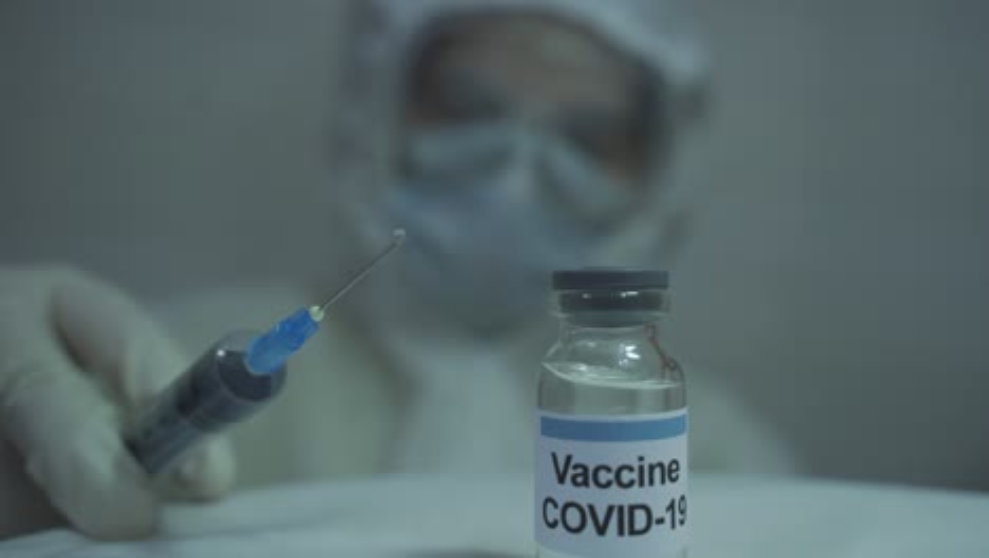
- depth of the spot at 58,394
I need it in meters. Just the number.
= 0.208
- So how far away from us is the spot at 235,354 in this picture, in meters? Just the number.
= 0.184
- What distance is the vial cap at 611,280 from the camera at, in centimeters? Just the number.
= 16.1
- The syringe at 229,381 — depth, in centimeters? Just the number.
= 18.3
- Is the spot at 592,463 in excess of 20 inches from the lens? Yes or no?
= No
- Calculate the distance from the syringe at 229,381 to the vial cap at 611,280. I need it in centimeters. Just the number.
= 7.7
